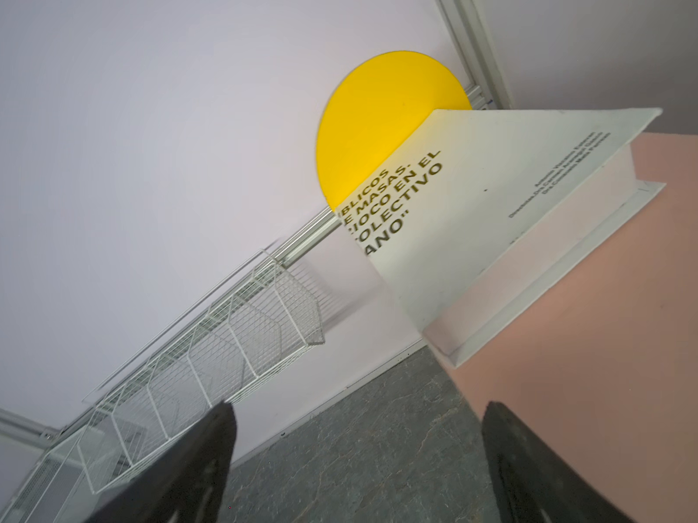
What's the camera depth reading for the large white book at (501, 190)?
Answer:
around 0.18 m
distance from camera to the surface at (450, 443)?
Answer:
around 0.54 m
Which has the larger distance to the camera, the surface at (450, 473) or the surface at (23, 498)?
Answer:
the surface at (23, 498)
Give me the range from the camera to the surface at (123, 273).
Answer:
around 0.55 m
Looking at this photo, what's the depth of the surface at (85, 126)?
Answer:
around 0.44 m
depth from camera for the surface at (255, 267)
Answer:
around 0.56 m
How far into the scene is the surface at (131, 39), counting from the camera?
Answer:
around 0.39 m
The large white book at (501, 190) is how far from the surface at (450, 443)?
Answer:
around 0.51 m
